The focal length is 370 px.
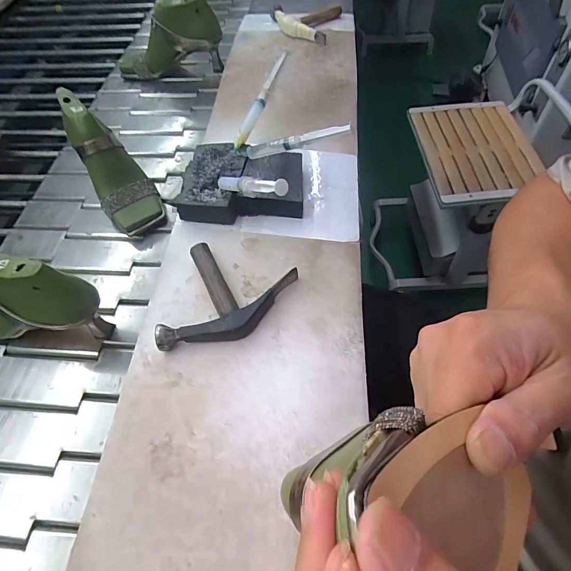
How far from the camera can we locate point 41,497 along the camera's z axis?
39.9 centimetres

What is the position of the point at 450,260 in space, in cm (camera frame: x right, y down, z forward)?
(49.3, -7.6, 109.7)

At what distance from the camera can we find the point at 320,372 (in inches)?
15.36

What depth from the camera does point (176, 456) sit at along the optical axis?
357mm

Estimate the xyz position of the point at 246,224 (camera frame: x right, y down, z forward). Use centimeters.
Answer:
(-5.2, -8.2, 50.6)

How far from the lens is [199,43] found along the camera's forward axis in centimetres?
78.1

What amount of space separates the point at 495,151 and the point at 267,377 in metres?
0.930

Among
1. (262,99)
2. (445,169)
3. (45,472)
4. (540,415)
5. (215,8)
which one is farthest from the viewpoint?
(215,8)

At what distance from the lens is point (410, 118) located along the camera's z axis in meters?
1.015

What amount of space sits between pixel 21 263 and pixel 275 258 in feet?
0.891

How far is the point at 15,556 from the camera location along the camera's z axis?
0.372 metres

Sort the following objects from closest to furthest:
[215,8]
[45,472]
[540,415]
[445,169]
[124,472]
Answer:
1. [540,415]
2. [124,472]
3. [45,472]
4. [445,169]
5. [215,8]

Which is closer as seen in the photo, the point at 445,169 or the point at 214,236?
the point at 214,236

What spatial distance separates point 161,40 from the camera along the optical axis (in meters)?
0.754

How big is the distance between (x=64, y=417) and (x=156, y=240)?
0.272 meters

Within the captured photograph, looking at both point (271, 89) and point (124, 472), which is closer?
point (124, 472)

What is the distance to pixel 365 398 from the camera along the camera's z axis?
37.7 cm

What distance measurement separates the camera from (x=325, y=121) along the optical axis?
0.630m

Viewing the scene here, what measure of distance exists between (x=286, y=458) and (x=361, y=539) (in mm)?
265

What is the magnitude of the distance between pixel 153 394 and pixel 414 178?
78.82 inches

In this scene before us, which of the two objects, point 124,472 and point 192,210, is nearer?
point 124,472

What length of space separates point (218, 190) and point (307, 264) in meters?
0.157

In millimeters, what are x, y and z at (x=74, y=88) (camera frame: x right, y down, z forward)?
(-469, -438, 849)
